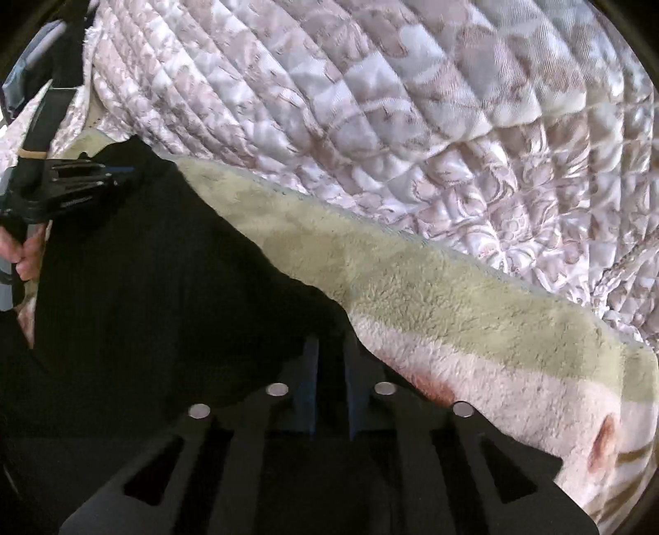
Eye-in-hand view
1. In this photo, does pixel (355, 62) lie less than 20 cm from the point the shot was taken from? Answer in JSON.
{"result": true}
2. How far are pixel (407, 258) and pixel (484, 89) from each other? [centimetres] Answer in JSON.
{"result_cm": 11.7}
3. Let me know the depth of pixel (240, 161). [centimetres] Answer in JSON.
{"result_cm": 22.1}
